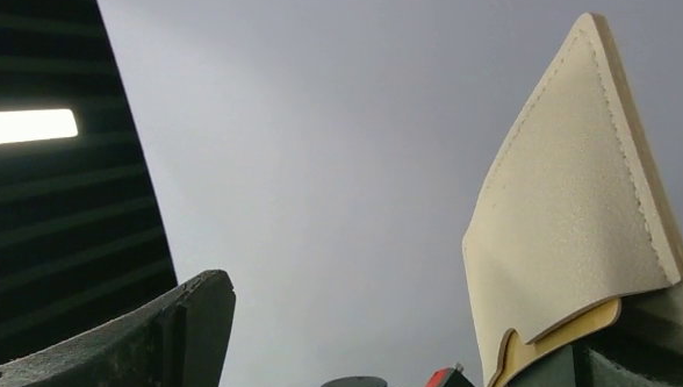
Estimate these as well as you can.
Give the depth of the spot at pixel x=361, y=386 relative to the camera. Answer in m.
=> ~0.433 m
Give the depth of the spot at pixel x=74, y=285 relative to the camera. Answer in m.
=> ~2.033 m
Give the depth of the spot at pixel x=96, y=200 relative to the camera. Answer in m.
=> ~2.153 m
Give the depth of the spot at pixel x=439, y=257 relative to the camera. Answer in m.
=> ~0.722 m
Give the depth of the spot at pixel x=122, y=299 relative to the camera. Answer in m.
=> ~2.215 m
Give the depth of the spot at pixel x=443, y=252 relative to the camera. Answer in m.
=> ~0.718 m
